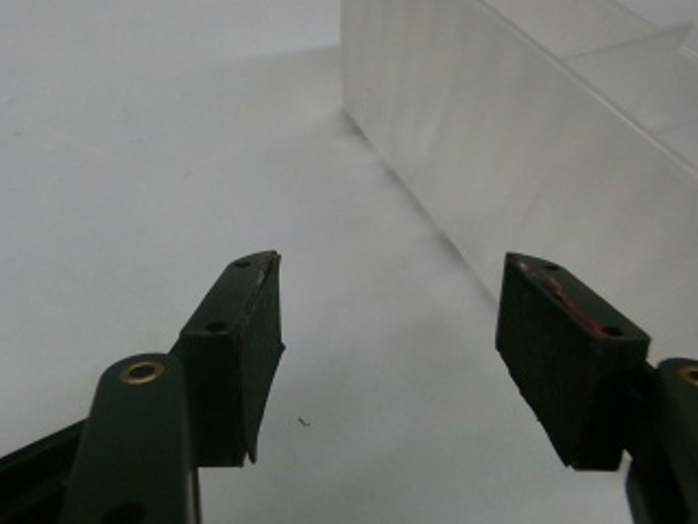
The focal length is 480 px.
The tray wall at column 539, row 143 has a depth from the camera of 13.3 cm.
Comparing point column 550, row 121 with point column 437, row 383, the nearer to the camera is point column 550, row 121.
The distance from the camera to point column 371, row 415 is 15.4 cm.
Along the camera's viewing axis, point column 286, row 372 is 15.9 cm out.
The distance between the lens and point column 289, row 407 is 15.3 cm.
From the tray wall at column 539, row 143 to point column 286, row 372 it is 10.6 cm.
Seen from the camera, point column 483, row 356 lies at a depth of 17.1 cm.
